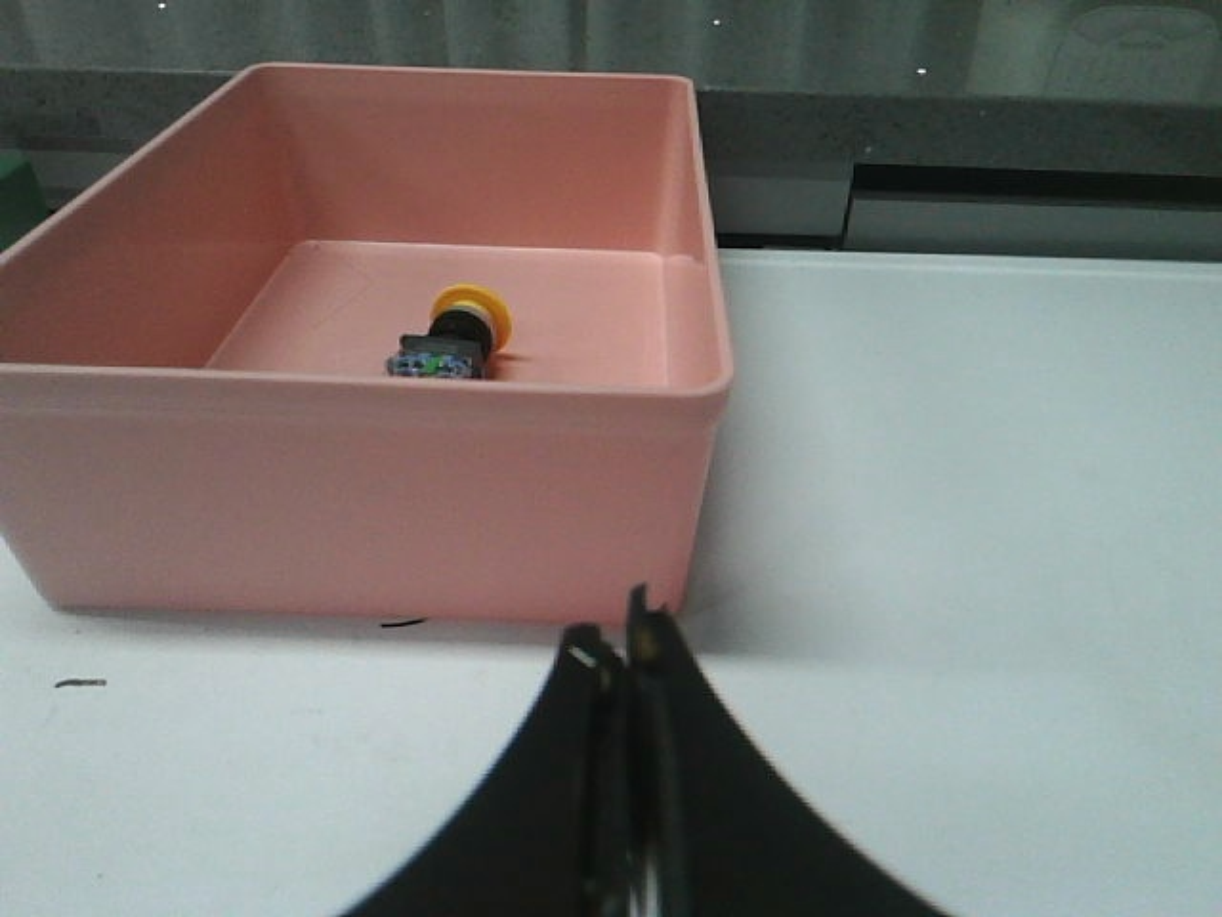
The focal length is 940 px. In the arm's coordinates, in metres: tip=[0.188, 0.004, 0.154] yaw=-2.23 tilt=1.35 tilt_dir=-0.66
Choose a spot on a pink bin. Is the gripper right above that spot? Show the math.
Pink bin: pixel (361, 488)
Where the gripper would land: below the image
Gap right in the image ≈ -0.075 m
Gap up in the image ≈ 0.143 m
Image right, in the arm's axes = (cos(yaw), sin(yaw)) = (cos(-2.23), sin(-2.23)) = (-0.612, -0.790)
Image up, in the arm's axes = (-sin(yaw), cos(yaw)) = (0.790, -0.612)
Move = gap right × image right + gap up × image up = -0.075 × (-0.612, -0.790) + 0.143 × (0.790, -0.612) = (0.159, -0.028) m
Goal = tip + move = (0.188, 0.004) + (0.159, -0.028) = (0.347, -0.024) m
Length of the move = √(0.159² + (-0.028)²) = 0.161 m
Lined up (within 0.02 m)? 0.161 ≥ 0.02, so no
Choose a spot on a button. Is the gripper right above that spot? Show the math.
Button: pixel (451, 339)
Where the gripper would land: below the image
Gap right in the image ≈ -0.070 m
Gap up in the image ≈ 0.280 m
Image right, in the arm's axes = (cos(yaw), sin(yaw)) = (cos(-2.23), sin(-2.23)) = (-0.612, -0.790)
Image up, in the arm's axes = (-sin(yaw), cos(yaw)) = (0.790, -0.612)
Move = gap right × image right + gap up × image up = -0.070 × (-0.612, -0.790) + 0.280 × (0.790, -0.612) = (0.264, -0.116) m
Goal = tip + move = (0.188, 0.004) + (0.264, -0.116) = (0.452, -0.112) m
Length of the move = √(0.264² + (-0.116)²) = 0.288 m
Lined up (within 0.02 m)? 0.288 ≥ 0.02, so no
